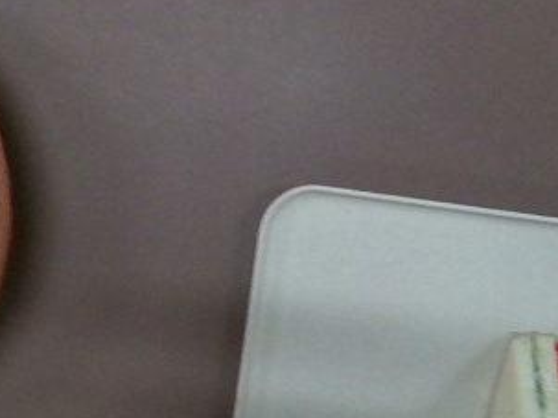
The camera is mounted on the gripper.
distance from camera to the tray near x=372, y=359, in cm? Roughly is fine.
That's 47 centimeters.
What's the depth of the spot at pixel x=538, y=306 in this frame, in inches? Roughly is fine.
I'd estimate 18 inches.
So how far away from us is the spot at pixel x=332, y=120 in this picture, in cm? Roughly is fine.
It's roughly 46 centimeters from the lens.
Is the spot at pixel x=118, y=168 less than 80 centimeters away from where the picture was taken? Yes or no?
yes
